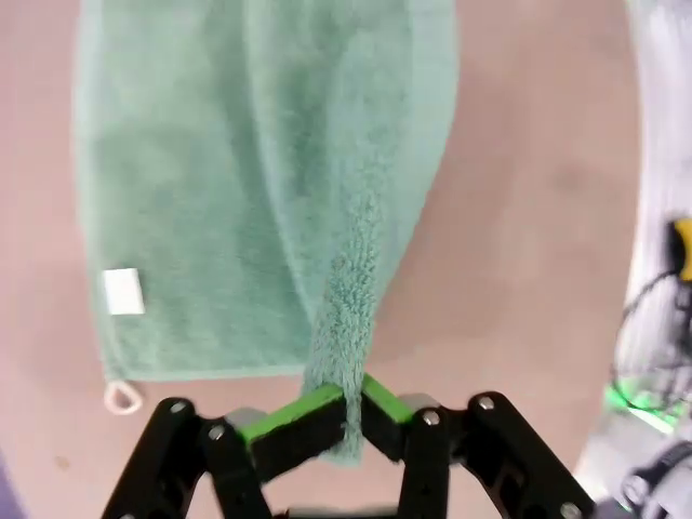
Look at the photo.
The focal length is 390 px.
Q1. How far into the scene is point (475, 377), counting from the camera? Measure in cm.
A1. approximately 27.4 cm

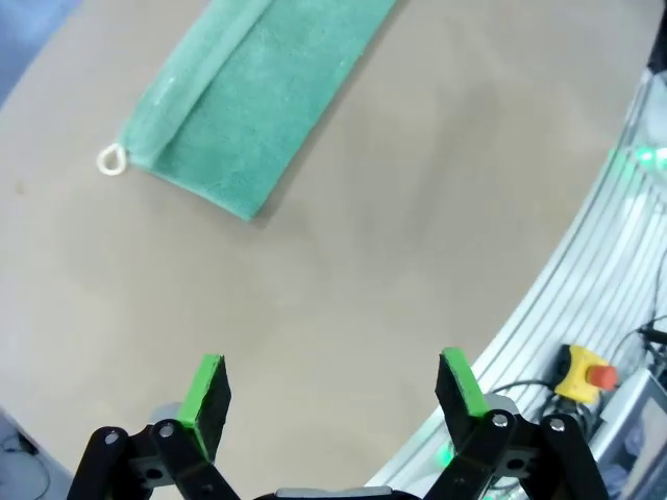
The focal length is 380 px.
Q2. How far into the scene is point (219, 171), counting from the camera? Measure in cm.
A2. approximately 32.7 cm

